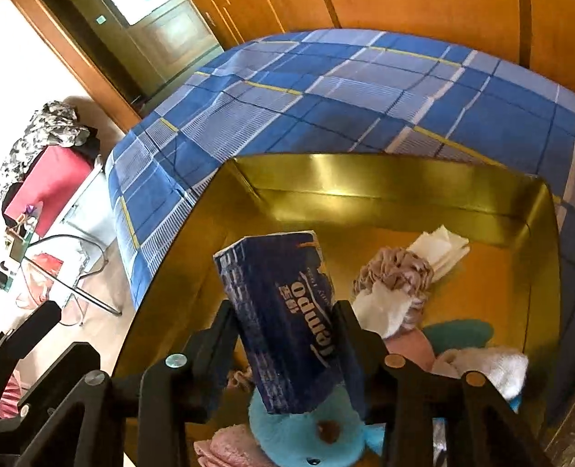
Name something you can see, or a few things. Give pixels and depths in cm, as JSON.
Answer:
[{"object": "blue tissue pack", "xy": [286, 315], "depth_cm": 10.1}, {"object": "white tissue", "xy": [384, 310], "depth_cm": 14.3}, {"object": "teal plush", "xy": [305, 439], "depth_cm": 11.3}]

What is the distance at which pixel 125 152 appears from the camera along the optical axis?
54.1 cm

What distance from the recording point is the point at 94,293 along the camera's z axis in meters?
1.17

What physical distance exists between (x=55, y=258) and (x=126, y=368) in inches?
54.74

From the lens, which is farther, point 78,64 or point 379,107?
point 78,64

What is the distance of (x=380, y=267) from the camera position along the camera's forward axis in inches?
6.25

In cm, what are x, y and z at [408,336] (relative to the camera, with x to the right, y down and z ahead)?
(6.9, 5.9, 14.4)

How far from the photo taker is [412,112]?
266 mm

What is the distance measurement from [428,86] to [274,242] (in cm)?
30.5

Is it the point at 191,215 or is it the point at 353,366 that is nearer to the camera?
the point at 353,366

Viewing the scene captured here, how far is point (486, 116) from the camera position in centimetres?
22.4

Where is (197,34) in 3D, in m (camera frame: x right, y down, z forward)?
(-1.075, -2.405, 2.639)

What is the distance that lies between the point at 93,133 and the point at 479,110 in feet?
5.05

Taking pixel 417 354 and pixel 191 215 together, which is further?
pixel 191 215

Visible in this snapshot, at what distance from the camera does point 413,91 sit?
281mm

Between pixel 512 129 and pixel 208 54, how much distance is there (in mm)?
3501

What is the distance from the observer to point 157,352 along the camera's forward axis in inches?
8.64

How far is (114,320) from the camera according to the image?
3.352 ft
